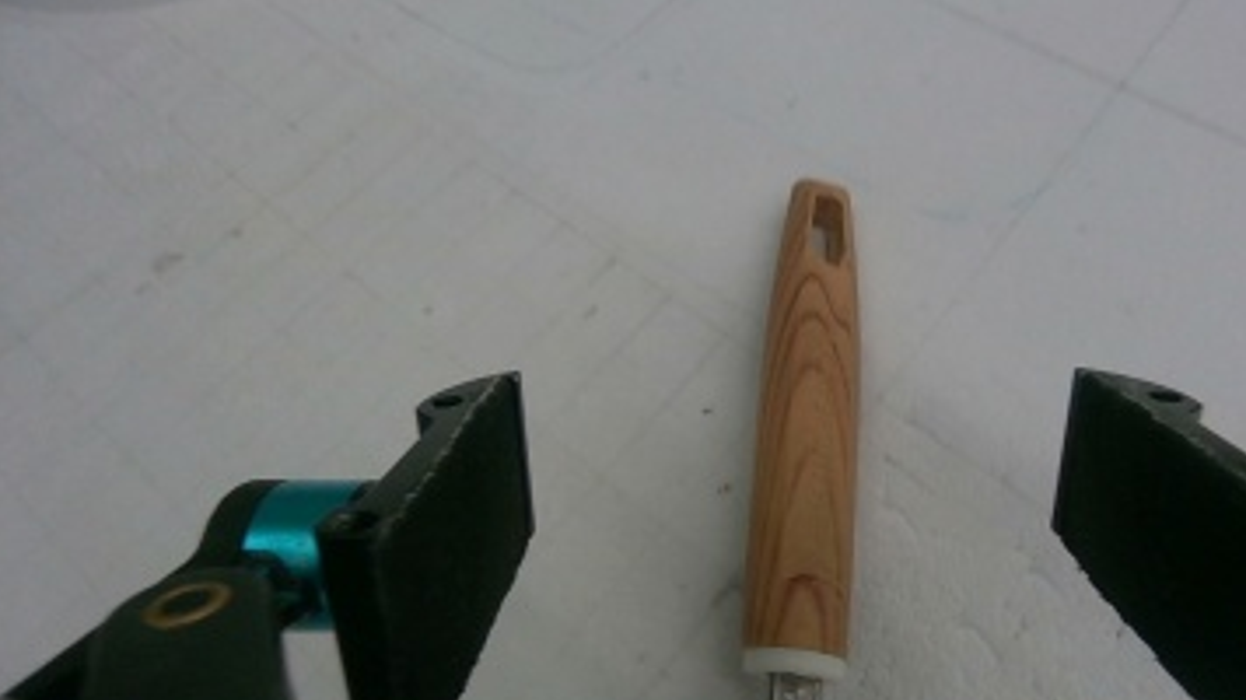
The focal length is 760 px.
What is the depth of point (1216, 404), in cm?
17.0
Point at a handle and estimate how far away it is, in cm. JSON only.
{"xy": [803, 460], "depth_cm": 15.1}
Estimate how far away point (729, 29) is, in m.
0.235
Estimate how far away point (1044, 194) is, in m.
0.198
